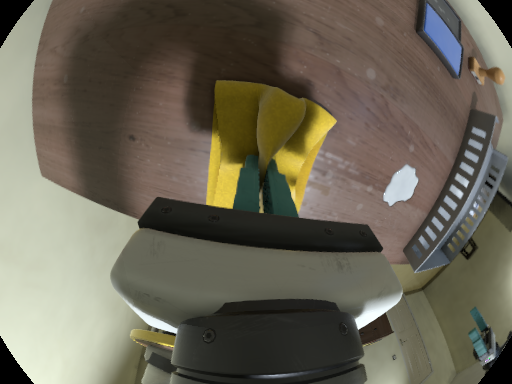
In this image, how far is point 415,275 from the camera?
2014mm

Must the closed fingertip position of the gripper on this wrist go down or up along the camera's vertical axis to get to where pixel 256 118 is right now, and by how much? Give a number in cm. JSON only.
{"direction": "up", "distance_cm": 4.3}

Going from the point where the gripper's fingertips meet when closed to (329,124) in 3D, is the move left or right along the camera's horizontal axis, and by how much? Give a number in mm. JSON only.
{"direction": "right", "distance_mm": 67}

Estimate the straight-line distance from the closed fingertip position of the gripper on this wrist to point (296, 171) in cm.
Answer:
4.0

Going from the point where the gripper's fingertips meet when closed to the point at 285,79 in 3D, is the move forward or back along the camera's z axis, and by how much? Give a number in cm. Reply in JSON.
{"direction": "back", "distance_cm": 4.2}

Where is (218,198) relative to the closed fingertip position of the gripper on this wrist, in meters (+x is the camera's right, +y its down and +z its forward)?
(-0.047, 0.034, 0.016)

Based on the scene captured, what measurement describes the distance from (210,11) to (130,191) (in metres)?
0.24

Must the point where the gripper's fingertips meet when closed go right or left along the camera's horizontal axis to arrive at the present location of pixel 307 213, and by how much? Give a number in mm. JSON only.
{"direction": "right", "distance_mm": 63}

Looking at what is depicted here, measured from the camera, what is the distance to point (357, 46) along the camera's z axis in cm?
11.6

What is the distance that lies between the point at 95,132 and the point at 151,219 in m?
0.21

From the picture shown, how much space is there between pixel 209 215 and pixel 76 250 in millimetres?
733

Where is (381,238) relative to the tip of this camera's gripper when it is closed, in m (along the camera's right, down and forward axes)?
(0.223, 0.110, 0.072)

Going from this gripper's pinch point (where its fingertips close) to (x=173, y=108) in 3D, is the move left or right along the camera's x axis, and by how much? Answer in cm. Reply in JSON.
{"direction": "left", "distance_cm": 8.8}

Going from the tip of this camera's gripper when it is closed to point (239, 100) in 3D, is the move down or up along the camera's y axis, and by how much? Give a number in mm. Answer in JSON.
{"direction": "up", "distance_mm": 56}

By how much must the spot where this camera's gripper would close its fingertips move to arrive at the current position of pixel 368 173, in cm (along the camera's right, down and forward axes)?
(13.8, 0.3, 0.8)

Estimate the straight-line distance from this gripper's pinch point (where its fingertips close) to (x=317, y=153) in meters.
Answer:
0.06

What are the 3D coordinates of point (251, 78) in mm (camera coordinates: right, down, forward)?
(-4, -106, 141)

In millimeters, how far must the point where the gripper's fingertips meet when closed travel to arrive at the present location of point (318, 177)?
70

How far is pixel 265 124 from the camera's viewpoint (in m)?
0.13

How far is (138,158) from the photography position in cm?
17.8
